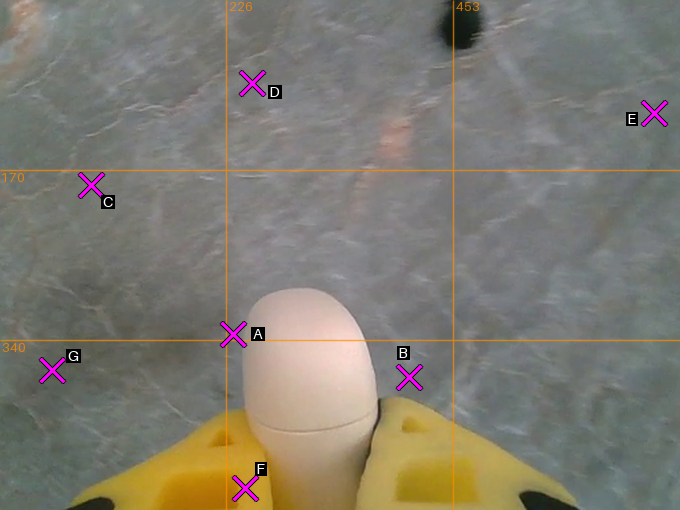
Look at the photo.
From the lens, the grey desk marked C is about 13 cm away.
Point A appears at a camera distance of 15 cm.
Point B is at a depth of 17 cm.
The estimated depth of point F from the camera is 7 cm.
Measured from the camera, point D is 16 cm away.
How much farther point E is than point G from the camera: 11 cm.
